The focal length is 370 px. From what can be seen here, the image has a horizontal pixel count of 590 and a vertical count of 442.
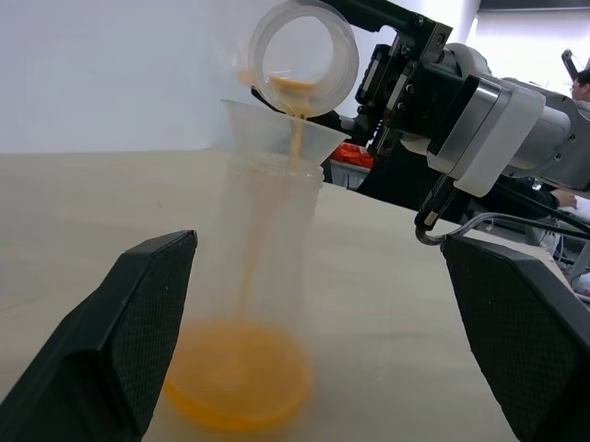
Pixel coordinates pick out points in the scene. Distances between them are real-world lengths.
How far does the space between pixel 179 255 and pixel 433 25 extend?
0.154m

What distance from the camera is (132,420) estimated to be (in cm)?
6.4

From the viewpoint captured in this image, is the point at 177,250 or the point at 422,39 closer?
the point at 177,250

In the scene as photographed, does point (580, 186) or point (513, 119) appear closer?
point (513, 119)

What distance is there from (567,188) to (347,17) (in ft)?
0.577

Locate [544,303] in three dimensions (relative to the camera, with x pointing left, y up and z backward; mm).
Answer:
(-44, -14, -63)

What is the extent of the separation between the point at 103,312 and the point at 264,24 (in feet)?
0.469

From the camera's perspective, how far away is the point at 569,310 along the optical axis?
0.202 ft

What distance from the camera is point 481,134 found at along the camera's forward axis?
0.512ft

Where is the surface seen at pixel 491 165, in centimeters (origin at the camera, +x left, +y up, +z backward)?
(-8.6, 2.5, -15.8)

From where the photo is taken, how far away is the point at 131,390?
0.205 ft

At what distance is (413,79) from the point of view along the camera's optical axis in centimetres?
16.2

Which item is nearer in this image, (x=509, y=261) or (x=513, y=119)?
(x=509, y=261)

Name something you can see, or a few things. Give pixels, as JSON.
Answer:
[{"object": "orange liquid", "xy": [297, 137]}, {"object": "clear bottle", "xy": [266, 276]}, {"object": "funnel", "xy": [276, 130]}]

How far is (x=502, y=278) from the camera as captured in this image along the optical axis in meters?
0.074

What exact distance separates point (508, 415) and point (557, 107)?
0.608 ft

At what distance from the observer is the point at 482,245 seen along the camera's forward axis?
0.088 meters

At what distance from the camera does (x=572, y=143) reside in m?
0.200
